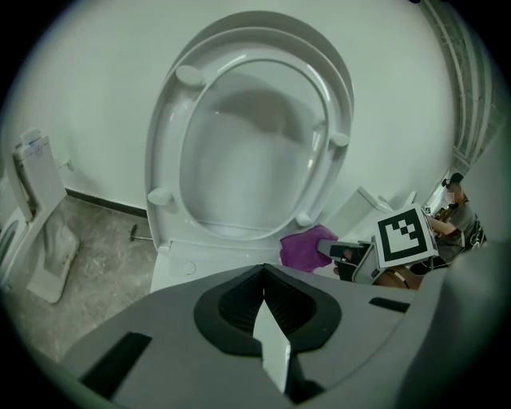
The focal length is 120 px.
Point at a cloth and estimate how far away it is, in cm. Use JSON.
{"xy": [306, 247], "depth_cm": 26.3}
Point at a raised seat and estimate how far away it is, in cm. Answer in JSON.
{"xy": [247, 136], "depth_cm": 21.8}
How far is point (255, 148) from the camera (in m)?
0.234
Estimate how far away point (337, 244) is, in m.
0.187
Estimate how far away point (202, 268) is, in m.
0.278
